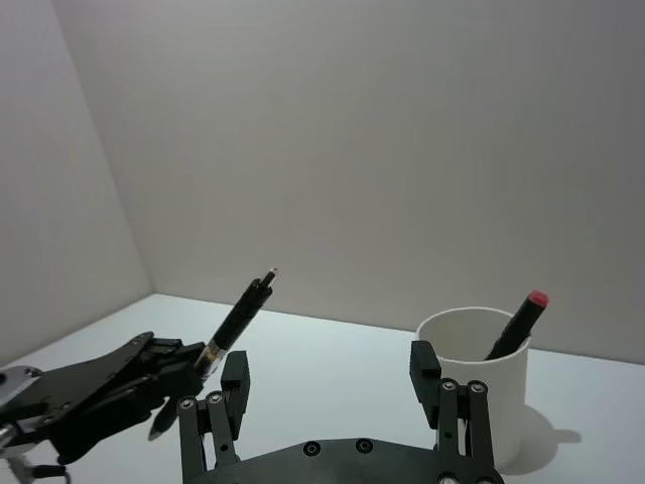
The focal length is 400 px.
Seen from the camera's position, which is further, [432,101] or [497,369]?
[432,101]

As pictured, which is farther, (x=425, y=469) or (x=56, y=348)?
(x=56, y=348)

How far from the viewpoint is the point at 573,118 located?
0.350m

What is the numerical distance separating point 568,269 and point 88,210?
0.807 metres

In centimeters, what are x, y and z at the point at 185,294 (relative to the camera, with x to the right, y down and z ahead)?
(-29.0, 11.4, 86.0)

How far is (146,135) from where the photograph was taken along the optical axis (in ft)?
2.368

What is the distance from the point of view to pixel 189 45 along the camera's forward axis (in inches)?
22.67

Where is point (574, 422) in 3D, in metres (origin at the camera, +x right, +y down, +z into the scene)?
(0.222, 0.157, 0.341)

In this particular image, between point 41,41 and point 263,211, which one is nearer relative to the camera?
point 263,211

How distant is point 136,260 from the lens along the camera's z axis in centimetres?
86.7

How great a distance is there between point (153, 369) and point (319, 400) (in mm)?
250

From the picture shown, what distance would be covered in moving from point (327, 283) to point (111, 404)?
0.407 metres

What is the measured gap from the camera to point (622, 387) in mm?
368

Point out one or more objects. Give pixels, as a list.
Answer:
- cup [474, 374]

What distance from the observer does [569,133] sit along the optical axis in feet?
1.165

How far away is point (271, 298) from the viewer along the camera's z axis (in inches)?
27.26

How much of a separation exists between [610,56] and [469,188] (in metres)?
0.160

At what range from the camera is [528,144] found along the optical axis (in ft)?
1.240
